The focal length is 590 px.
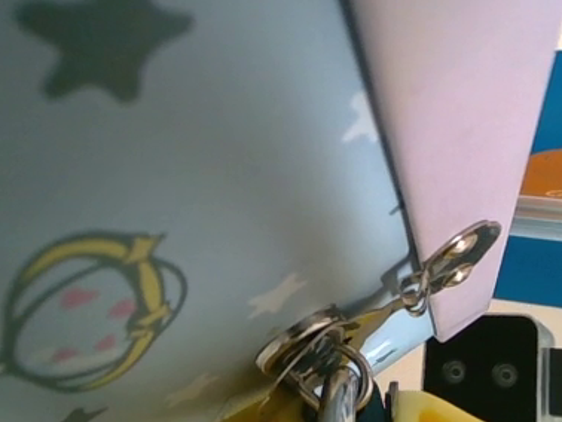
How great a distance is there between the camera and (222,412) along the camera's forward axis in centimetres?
8.6

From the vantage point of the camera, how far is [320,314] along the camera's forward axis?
0.08 meters

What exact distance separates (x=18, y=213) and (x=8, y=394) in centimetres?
2.4

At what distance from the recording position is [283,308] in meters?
0.07

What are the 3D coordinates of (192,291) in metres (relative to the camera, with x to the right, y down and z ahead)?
(-0.009, 0.008, 0.061)

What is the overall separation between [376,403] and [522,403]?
12.9cm

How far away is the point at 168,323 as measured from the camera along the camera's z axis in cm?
6.2

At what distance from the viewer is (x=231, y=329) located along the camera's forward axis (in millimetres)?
70

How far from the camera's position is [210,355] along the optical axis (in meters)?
0.07

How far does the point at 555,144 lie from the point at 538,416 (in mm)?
551

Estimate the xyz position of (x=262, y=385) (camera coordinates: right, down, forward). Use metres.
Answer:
(-0.003, 0.025, 0.086)

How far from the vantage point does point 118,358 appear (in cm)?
6.3

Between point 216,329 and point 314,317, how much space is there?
0.053 ft

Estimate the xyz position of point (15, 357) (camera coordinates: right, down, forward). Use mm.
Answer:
(-24, 13, 55)

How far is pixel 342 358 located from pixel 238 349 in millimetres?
15

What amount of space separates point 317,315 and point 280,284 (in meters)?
0.01

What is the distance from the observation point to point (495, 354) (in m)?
0.20

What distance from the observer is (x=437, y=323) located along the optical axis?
0.371 feet
